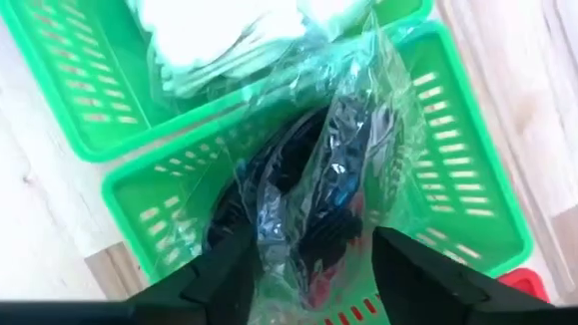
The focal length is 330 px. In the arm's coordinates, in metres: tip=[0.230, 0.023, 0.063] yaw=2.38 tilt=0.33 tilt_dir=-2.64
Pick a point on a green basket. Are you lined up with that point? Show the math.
Green basket: at (477, 232)
Spot straight below the gripper: (310, 231)
Offset right in the image ≈ 0.090 m
Offset up in the image ≈ -0.010 m
Image right, in the arm's axes = (cos(yaw), sin(yaw)) = (cos(2.38), sin(2.38)) = (-0.724, 0.690)
Image up, in the arm's axes = (-sin(yaw), cos(yaw)) = (-0.690, -0.724)
Move = offset right · image right + offset up · image up = 0.090 · (-0.724, 0.690) + (-0.010) · (-0.690, -0.724) = (-0.058, 0.069) m
Target = tip + move = (0.230, 0.023) + (-0.058, 0.069) = (0.172, 0.092) m
Distance to move = √((-0.058)² + 0.069²) = 0.090 m
Lined up (within 0.02 m)? 0.090 ≥ 0.02, so no
